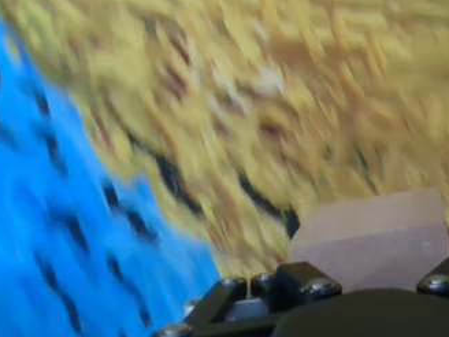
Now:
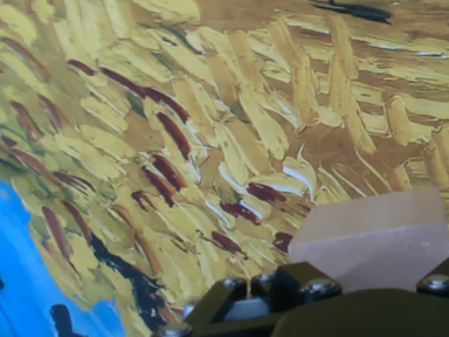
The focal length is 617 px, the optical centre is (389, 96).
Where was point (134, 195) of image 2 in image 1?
[155, 97]
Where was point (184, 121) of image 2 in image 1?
[184, 38]
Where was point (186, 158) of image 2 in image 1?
[189, 65]
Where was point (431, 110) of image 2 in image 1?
[364, 20]
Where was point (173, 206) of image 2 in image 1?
[182, 104]
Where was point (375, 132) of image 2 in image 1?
[324, 39]
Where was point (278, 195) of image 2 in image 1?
[257, 94]
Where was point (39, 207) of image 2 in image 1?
[88, 110]
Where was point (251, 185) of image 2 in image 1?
[236, 84]
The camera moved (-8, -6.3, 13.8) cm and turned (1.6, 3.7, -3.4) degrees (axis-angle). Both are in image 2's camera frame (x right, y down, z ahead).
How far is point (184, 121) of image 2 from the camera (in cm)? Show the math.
In image 1: (184, 38)
Lens distortion: small
Without the rotation = (184, 38) rotated by (-1.6, -3.7, 3.4) degrees = (143, 41)
Parallax in y = 41 - 121 = -80 px
Pixels from centre = 41 - 96 = -55 px
Depth = (focal length * move down - pixels from centre * move ahead) / parallax = (617 * (-6.3) - (-55) * 13.8) / (-80) = (-3887.1 - (-759)) / (-80) = -3128.1 / (-80) = 39.1 cm
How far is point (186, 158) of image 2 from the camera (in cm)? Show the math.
In image 1: (189, 65)
Lens distortion: small
Without the rotation = (189, 65) rotated by (-1.6, -3.7, 3.4) degrees = (146, 68)
Parallax in y = 68 - 158 = -90 px
Pixels from centre = 68 - 96 = -28 px
Depth = (focal length * move down - pixels from centre * move ahead) / parallax = (617 * (-6.3) - (-28) * 13.8) / (-90) = (-3887.1 - (-386.4)) / (-90) = -3500.7 / (-90) = 38.9 cm
